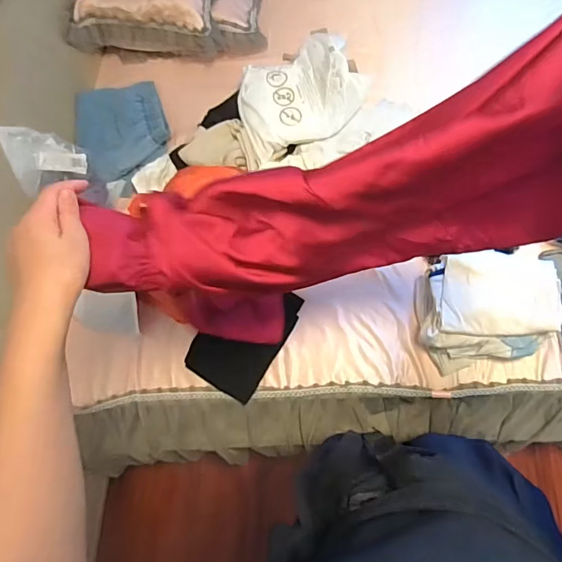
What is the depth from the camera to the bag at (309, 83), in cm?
117.2
